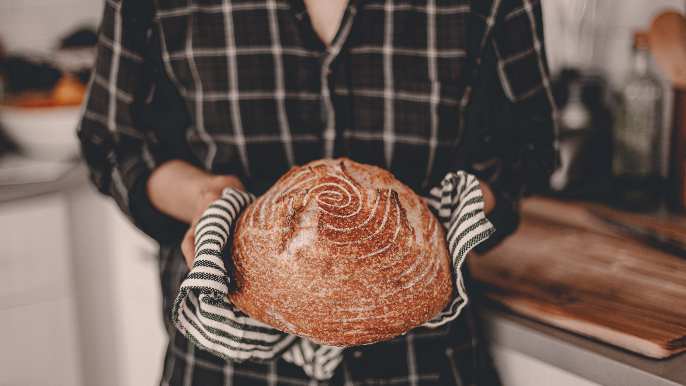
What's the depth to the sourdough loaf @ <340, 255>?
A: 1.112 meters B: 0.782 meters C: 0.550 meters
C
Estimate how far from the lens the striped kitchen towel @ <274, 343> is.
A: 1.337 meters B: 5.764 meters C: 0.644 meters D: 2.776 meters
C
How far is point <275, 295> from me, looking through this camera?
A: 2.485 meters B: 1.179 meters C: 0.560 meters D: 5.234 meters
C
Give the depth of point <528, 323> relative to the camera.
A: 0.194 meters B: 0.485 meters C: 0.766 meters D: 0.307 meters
C
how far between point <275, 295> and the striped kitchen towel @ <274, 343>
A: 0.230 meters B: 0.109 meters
B
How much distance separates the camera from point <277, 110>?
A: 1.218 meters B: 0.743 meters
B
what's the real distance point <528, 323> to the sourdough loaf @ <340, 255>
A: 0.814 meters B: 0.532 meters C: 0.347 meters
C
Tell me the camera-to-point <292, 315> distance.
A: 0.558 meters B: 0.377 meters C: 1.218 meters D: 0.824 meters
A
